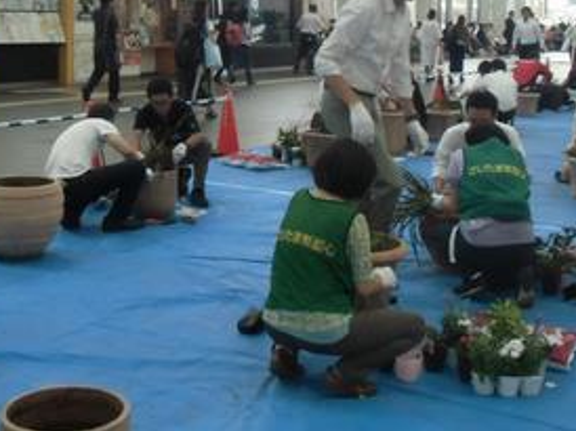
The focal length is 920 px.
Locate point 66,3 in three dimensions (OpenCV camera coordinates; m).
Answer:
(-4.49, -4.30, 18.32)

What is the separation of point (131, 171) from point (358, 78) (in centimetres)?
208

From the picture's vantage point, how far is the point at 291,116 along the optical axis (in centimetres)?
1413

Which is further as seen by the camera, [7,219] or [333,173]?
[7,219]

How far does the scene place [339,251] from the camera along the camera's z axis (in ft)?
12.3

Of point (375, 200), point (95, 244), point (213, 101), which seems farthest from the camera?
point (213, 101)

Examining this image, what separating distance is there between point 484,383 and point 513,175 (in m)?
1.42

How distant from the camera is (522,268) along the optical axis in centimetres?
537

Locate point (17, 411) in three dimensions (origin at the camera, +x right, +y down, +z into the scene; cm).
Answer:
(-84, 60, 293)

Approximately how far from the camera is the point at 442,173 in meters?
5.55

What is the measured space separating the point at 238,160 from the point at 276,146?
1.60 ft

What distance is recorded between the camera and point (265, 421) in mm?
3757

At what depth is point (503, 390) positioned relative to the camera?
4097 millimetres

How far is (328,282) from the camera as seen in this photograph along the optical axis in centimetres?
383

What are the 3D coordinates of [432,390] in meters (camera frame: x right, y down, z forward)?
(0.63, 0.75, 4.15)

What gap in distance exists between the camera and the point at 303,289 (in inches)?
152

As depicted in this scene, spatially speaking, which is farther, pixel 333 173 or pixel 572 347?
pixel 572 347

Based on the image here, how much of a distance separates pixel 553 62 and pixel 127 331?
31481 mm

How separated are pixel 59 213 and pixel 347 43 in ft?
7.02

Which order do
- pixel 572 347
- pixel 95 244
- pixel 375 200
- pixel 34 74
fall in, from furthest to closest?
pixel 34 74
pixel 95 244
pixel 375 200
pixel 572 347

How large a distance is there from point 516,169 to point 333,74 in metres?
1.13

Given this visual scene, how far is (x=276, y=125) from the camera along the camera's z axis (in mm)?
13099

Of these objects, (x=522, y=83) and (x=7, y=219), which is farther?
(x=522, y=83)
